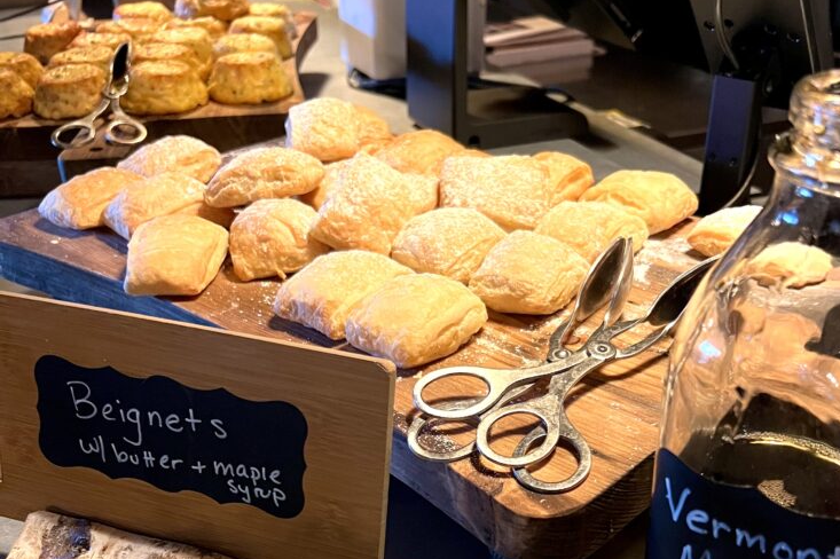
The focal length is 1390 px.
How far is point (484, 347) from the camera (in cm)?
83.6
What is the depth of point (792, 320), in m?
0.623
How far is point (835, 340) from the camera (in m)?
0.638
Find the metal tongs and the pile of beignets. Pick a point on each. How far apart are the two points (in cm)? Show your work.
Metal tongs: at (555, 375), depth ~ 76.4 cm
Pile of beignets: at (368, 223), depth ~ 90.1 cm
Gap across the image ~ 15.2 cm
Depth gap = 90.1 - 76.4 = 13.7 cm
Total distance = sqrt(gap across the image**2 + depth gap**2) = sqrt(15.2**2 + 13.7**2) = 20.5 cm
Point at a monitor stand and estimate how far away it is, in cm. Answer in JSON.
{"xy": [449, 46], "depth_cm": 122.4}
